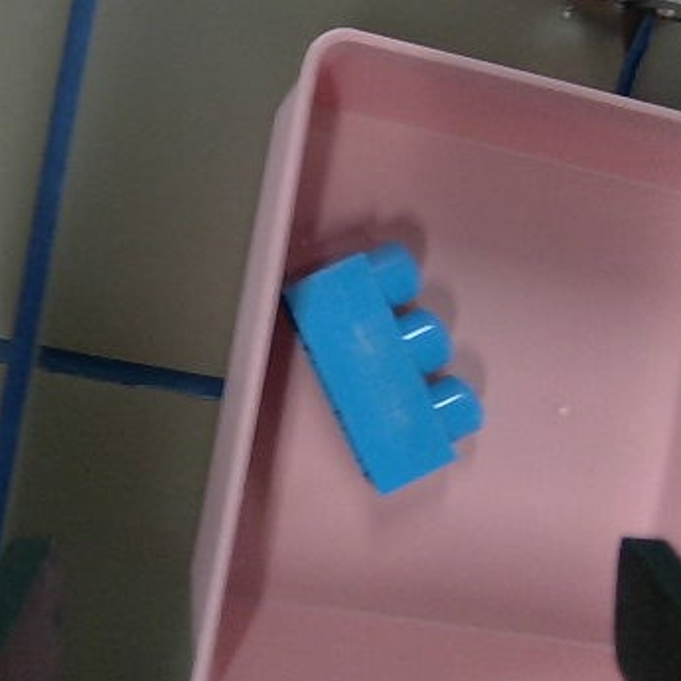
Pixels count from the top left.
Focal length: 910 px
* **the blue block horizontal side vs hand:** Right
* **forward gap from the jaw tips along the gripper's pointing direction to the blue block:** 22.1 centimetres
